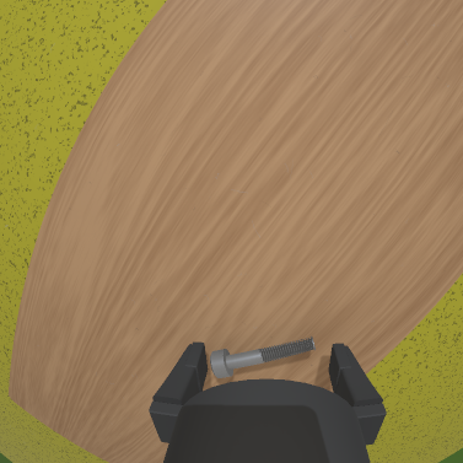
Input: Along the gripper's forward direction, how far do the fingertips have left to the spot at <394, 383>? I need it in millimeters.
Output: 19
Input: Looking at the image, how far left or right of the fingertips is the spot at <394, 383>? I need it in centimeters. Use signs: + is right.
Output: 8.4
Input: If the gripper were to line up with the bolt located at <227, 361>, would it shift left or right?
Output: left
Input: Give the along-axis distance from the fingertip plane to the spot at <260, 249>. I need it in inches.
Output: 0.5
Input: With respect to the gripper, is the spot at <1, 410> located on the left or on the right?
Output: left
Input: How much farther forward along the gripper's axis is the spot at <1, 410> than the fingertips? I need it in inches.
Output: 0.4
